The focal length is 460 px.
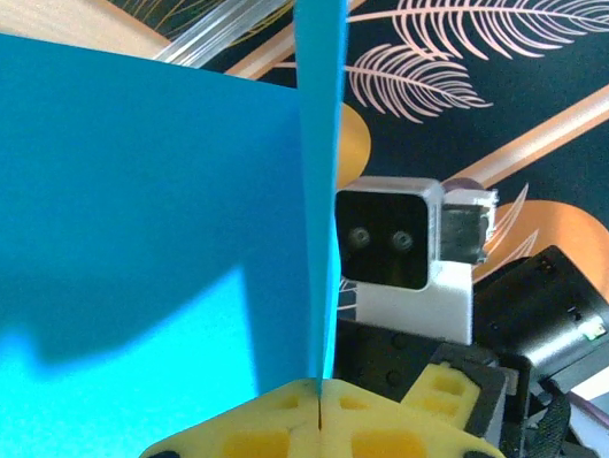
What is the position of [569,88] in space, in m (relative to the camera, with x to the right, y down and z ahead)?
(0.380, -0.202, 0.648)

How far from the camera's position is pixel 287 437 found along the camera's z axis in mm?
69

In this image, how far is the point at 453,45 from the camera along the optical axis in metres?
0.692

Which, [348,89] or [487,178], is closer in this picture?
[487,178]

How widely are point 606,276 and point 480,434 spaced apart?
62.6 centimetres

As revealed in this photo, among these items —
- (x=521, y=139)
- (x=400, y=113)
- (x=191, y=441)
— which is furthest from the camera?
(x=400, y=113)

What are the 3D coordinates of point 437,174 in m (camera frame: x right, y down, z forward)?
(0.206, -0.085, 0.707)

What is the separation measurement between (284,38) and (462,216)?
2.216 feet

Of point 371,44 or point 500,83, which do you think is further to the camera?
point 371,44

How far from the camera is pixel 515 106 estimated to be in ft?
2.199

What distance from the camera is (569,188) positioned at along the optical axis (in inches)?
25.78

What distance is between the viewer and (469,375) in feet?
0.489

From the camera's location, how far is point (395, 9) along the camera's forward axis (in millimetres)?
713

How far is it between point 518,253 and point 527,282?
0.464 metres

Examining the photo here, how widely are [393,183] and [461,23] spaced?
2.011 ft

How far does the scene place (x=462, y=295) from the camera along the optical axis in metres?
0.179

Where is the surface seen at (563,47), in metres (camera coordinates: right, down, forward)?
(0.372, -0.259, 0.648)

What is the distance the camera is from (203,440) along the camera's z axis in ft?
0.221

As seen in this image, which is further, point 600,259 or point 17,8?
point 600,259

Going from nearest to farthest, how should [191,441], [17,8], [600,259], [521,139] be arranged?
1. [191,441]
2. [17,8]
3. [600,259]
4. [521,139]

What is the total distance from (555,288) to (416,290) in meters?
0.094

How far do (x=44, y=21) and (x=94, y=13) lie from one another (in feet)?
0.216

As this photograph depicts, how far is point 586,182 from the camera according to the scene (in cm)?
64.7
